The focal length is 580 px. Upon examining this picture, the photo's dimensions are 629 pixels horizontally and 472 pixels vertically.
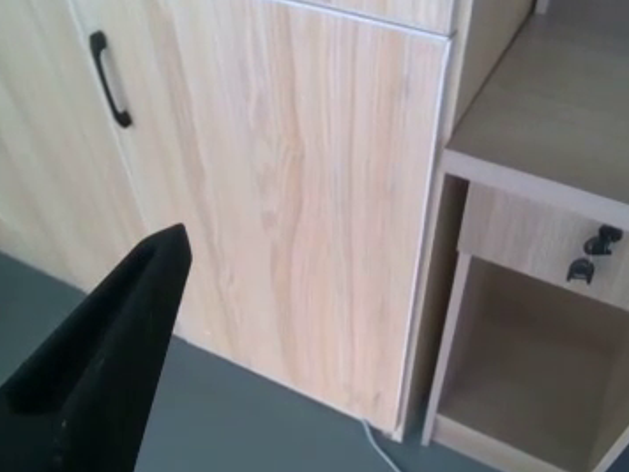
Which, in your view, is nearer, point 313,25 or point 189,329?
point 313,25

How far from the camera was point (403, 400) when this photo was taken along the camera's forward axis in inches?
33.91

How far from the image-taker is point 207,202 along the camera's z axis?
0.76 metres

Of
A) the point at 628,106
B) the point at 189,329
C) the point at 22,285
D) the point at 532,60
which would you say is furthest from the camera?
the point at 22,285

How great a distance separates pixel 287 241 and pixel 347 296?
4.14 inches

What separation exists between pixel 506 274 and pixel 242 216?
0.56 meters

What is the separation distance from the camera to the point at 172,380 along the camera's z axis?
109.0 cm

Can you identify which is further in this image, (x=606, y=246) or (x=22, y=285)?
(x=22, y=285)

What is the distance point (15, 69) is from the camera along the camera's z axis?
2.537 ft

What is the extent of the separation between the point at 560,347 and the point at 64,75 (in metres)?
0.85

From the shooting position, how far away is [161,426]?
3.397 feet

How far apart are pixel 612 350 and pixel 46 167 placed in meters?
0.96

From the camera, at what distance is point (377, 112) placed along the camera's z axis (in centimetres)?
54.1

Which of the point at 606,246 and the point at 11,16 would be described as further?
the point at 11,16

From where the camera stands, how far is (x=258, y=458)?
99.1cm

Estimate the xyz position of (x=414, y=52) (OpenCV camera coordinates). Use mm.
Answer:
(85, -153, 485)

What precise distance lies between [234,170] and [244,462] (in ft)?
1.81

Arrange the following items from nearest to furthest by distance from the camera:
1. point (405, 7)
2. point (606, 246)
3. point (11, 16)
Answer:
point (405, 7)
point (606, 246)
point (11, 16)

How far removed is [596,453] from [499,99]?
1.859 feet

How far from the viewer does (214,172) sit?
2.328ft

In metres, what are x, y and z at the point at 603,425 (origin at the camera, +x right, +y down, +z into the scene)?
(0.445, 0.290, 0.844)

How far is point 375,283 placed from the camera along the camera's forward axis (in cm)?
70.6

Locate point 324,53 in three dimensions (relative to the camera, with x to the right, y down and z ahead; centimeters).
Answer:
(1.1, -16.3, 52.9)
